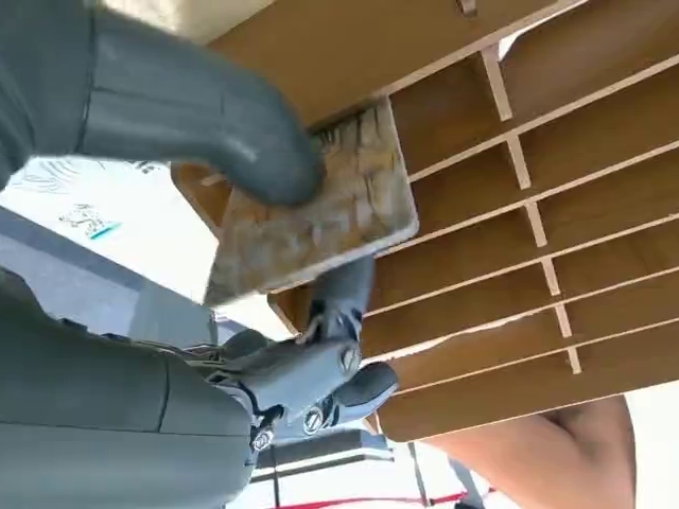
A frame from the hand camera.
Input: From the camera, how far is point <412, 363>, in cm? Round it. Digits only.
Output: 23
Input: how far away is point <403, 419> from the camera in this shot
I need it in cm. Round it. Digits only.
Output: 25
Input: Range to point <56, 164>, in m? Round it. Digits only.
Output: 0.19
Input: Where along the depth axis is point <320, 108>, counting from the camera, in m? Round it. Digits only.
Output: 0.15
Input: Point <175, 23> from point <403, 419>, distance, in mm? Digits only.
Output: 216
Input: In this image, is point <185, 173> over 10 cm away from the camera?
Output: Yep
